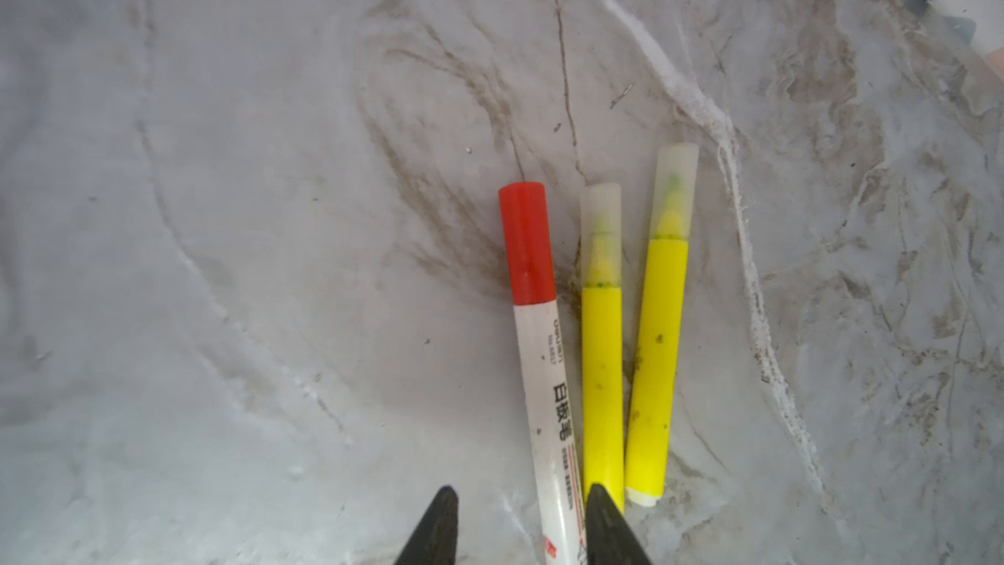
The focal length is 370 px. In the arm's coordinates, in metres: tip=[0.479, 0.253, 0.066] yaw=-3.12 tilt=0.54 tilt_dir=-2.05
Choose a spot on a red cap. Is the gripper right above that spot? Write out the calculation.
Red cap: pixel (525, 216)
Spot straight below the gripper: (485, 439)
Gap right in the picture ≈ 0.011 m
Gap up in the picture ≈ 0.074 m
Picture right, in the arm's axes = (cos(yaw), sin(yaw)) = (cos(-3.12), sin(-3.12)) = (-1.000, -0.022)
Picture up, in the arm's axes = (-sin(yaw), cos(yaw)) = (0.022, -1.000)
Move = gap right · picture right + gap up · picture up = 0.011 · (-1.000, -0.022) + 0.074 · (0.022, -1.000) = (-0.009, -0.074) m
Target = tip + move = (0.479, 0.253) + (-0.009, -0.074) = (0.470, 0.179) m
Distance to move = √((-0.009)² + (-0.074)²) = 0.075 m
Lined up (within 0.02 m)? 0.075 ≥ 0.02, so no
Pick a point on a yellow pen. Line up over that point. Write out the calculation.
Yellow pen: pixel (676, 163)
Spot straight below the gripper: (485, 439)
Gap right in the picture ≈ 0.073 m
Gap up in the picture ≈ 0.096 m
Picture right, in the arm's axes = (cos(yaw), sin(yaw)) = (cos(-3.12), sin(-3.12)) = (-1.000, -0.022)
Picture up, in the arm's axes = (-sin(yaw), cos(yaw)) = (0.022, -1.000)
Move = gap right · picture right + gap up · picture up = 0.073 · (-1.000, -0.022) + 0.096 · (0.022, -1.000) = (-0.071, -0.098) m
Target = tip + move = (0.479, 0.253) + (-0.071, -0.098) = (0.408, 0.155) m
Distance to move = √((-0.071)² + (-0.098)²) = 0.121 m
Lined up already (within 0.02 m)? 0.121 ≥ 0.02, so no
